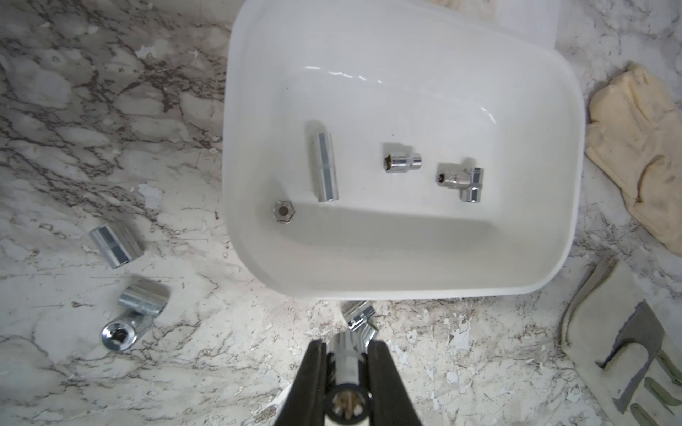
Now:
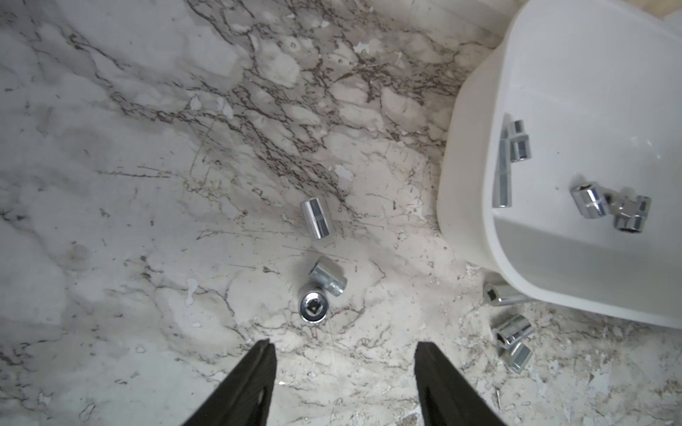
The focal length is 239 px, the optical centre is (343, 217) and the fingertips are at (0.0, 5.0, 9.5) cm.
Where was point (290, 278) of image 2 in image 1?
[107, 308]
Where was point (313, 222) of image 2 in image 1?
[108, 250]
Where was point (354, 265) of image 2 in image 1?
[180, 282]
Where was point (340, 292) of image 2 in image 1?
[157, 313]
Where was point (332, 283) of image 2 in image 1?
[144, 307]
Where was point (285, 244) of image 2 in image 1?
[93, 275]
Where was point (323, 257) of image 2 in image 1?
[141, 281]
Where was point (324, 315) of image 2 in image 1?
[137, 340]
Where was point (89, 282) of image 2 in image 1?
out of view
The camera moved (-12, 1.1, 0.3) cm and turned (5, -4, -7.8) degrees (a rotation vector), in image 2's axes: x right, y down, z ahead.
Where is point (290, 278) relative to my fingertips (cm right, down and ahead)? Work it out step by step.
In image 1: (107, 308)
Lens distortion: small
With the camera's turn undone = (107, 308) rotated by (-5, 4, 7.8) degrees = (121, 295)
Shift in x = 121 - 290 = -169 px
Pixels from centre = 121 - 343 = -222 px
Depth = (focal length * move right - pixels from centre * move ahead) / shift = (239 * (-12) - (-222) * 0.3) / (-169) = (-2868 - (-66.6)) / (-169) = -2801.4 / (-169) = 16.6 cm
Right of the camera ~ -3.7 cm
Down from the camera ~ 4.0 cm
From the fingertips = (right, down, depth) - fingertips = (-3.7, 4.0, 16.6) - (0.0, 5.0, 9.5) = (-3.7, -1.0, 7.1) cm
Between the fingers? no
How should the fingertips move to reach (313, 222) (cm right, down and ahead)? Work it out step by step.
In image 1: (108, 250)
Lens distortion: small
With the camera's turn undone = (108, 250) rotated by (-5, 4, 7.8) degrees = (133, 239)
Shift in x = 133 - 313 = -180 px
Pixels from centre = 133 - 343 = -210 px
Depth = (focal length * move right - pixels from centre * move ahead) / shift = (239 * (-12) - (-210) * 0.3) / (-180) = (-2868 - (-63)) / (-180) = -2805 / (-180) = 15.6 cm
Right of the camera = (x - centre x) * depth / focal length = (313 - 343) * 15.6 / 239 = -2.0 cm
Down from the camera = (y - centre y) * depth / focal length = (222 - 217) * 15.6 / 239 = 0.3 cm
From the fingertips = (right, down, depth) - fingertips = (-2.0, 0.3, 15.6) - (0.0, 5.0, 9.5) = (-2.0, -4.7, 6.1) cm
Between the fingers? no
